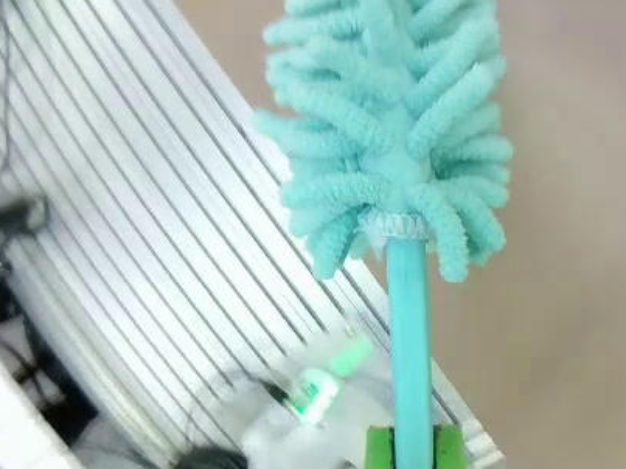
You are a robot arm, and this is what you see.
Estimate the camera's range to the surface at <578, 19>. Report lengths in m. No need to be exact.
It's 0.33 m away.
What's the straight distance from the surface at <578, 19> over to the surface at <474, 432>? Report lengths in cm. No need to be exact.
About 45 cm.
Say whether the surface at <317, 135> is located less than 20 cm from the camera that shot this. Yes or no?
Yes.
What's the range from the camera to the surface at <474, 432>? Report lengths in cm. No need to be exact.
Roughly 58 cm.
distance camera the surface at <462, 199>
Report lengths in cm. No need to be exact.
It's roughly 12 cm from the lens.
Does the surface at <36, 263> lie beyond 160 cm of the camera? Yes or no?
No.
